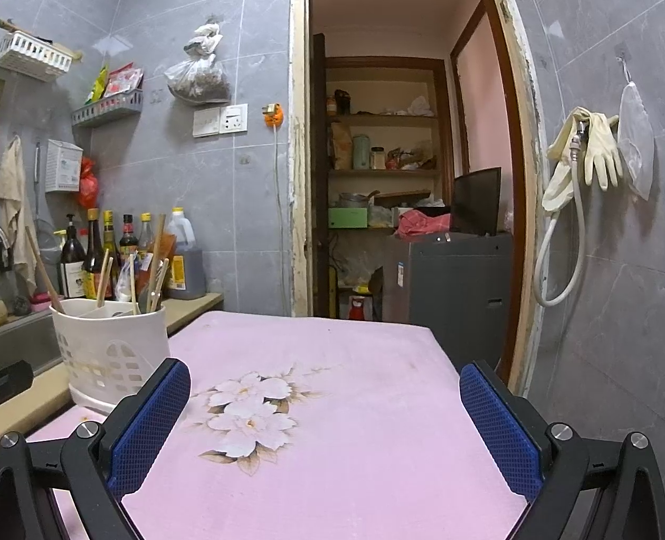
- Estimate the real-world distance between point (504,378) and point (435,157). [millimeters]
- 1562 mm or so.
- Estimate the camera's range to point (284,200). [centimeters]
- Approximately 86.6 cm.
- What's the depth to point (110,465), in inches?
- 2.1 in.
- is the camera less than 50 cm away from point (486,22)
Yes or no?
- No.
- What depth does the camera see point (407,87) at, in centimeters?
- Looks like 201.7 cm.
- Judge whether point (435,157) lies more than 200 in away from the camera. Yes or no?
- No.
